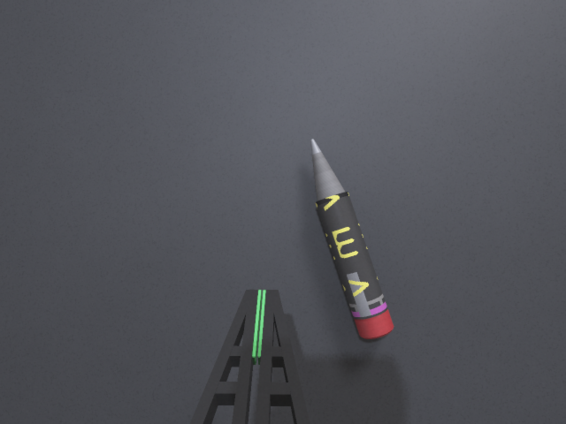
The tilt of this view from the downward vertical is 5 degrees.
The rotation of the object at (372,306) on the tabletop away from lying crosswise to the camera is 72 degrees.
